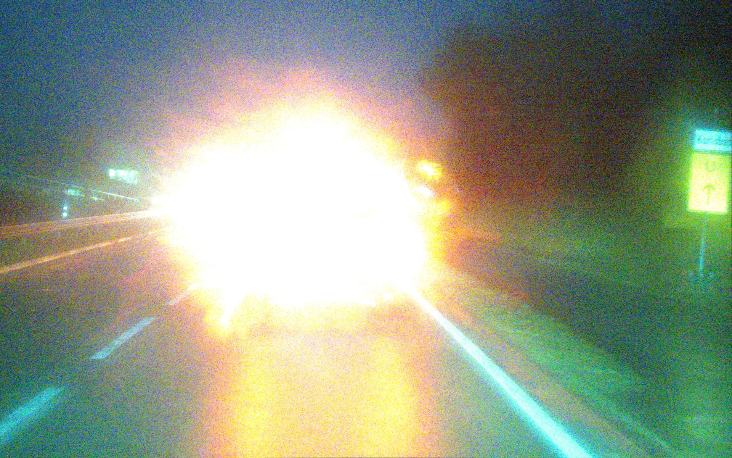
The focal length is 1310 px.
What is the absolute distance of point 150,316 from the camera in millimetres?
15310

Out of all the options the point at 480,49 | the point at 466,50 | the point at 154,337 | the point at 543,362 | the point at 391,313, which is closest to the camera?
the point at 543,362

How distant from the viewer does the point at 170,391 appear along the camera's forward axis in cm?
944

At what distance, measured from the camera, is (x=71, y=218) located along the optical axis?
33799mm

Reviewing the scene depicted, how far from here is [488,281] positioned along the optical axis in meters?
20.2

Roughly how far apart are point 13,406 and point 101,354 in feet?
11.4

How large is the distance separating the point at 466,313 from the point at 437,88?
5479 cm

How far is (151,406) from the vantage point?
879 centimetres

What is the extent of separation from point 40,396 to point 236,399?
1.43 meters

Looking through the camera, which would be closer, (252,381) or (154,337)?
(252,381)

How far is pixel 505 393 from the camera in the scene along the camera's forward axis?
9716 mm

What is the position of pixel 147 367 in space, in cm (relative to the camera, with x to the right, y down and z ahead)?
(-181, 119, 1095)

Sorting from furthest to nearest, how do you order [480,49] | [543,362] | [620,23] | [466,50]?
1. [466,50]
2. [480,49]
3. [620,23]
4. [543,362]

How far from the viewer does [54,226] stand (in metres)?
33.7

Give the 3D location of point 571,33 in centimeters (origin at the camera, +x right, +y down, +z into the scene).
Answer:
(677, -619, 4256)

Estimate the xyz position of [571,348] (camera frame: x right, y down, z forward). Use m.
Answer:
(1.79, 1.06, 11.24)

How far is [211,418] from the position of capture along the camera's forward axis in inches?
336

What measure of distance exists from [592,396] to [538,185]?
43058mm

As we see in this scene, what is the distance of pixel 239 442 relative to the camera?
7943 millimetres

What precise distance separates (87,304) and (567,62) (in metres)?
29.8

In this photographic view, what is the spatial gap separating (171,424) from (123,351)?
365cm

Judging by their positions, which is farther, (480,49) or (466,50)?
(466,50)

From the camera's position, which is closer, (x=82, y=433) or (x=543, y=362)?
(x=82, y=433)
